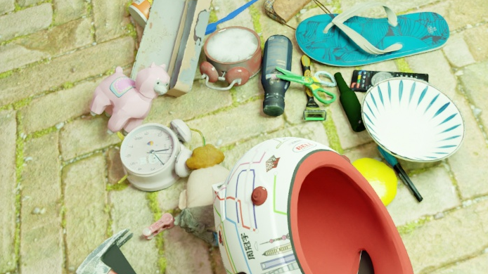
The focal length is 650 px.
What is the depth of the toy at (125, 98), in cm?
118.4
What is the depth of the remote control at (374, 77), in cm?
119.1
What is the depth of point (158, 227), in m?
1.082
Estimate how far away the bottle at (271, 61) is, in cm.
120.9
